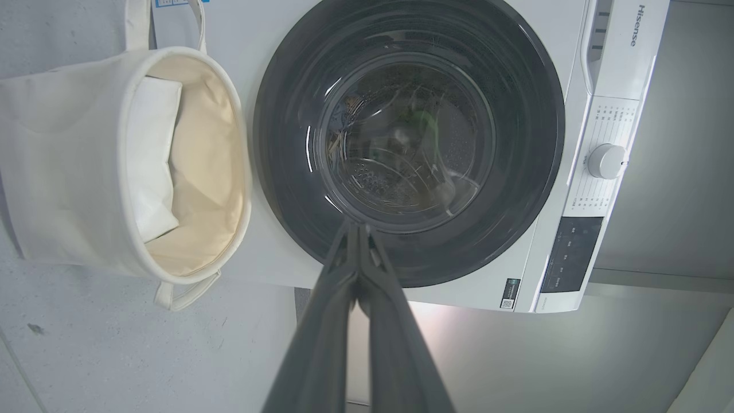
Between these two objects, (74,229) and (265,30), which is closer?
(74,229)

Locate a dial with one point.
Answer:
(606, 162)

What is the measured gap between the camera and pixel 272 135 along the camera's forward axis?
0.437 meters

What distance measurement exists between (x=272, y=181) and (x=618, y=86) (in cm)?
50.6

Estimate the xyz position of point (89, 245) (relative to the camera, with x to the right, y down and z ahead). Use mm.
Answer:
(-279, 46, 270)

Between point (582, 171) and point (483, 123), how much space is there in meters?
0.152

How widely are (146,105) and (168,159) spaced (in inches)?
3.47

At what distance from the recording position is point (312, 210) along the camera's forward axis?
482 millimetres

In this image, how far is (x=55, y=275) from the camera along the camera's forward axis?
343 mm

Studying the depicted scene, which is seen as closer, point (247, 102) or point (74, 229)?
point (74, 229)

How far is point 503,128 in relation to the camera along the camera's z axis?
0.417m

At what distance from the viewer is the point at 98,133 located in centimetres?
23.4

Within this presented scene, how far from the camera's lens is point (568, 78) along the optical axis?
348mm

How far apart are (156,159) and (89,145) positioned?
0.145 meters

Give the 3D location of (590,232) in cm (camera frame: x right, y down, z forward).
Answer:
(33.3, 4.7, 40.5)

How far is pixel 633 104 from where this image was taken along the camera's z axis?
0.344 meters

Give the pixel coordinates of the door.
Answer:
[516, 115]

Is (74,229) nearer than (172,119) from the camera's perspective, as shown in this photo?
Yes

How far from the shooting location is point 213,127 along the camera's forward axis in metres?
0.403
